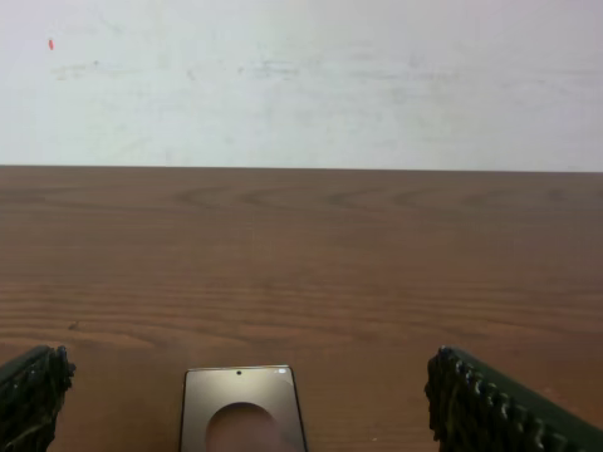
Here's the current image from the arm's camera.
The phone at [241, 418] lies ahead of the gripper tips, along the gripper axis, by 0.110 m.
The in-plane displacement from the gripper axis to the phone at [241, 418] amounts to 0.004 m left and 0.155 m down.
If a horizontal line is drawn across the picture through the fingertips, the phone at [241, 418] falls below it.
